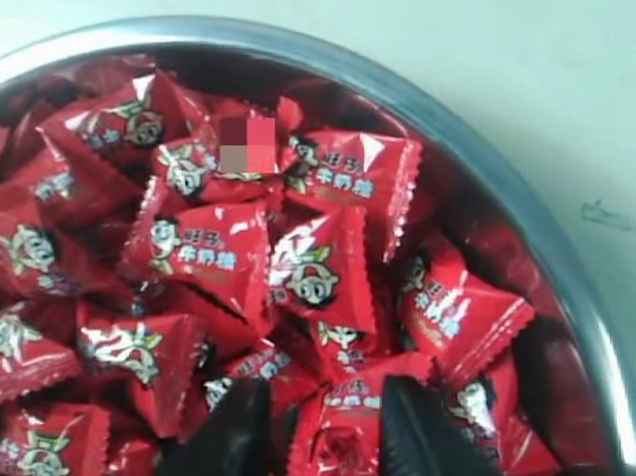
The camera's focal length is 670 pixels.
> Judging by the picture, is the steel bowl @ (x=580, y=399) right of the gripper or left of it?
Right.
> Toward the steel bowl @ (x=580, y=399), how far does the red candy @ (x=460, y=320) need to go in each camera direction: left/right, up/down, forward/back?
Right: 2.3 cm, down: 1.6 cm and back: 1.4 cm.
